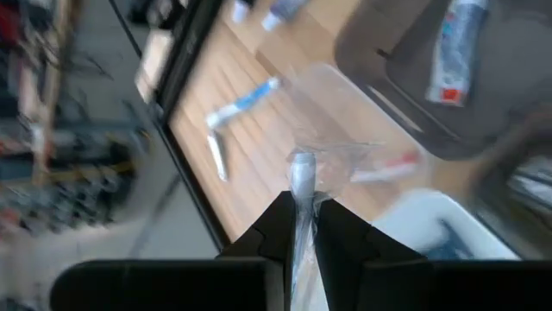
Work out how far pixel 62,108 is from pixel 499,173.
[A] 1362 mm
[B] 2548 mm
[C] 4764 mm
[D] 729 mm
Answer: C
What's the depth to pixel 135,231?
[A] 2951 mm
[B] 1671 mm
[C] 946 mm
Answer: A
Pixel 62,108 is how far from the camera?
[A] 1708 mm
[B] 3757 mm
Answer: B
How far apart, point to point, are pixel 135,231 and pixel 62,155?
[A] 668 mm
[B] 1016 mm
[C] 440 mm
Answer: B
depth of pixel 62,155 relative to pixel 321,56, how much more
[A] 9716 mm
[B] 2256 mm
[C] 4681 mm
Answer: B
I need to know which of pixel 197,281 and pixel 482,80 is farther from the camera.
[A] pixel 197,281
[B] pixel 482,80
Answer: B
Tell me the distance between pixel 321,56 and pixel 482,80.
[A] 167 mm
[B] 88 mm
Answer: A
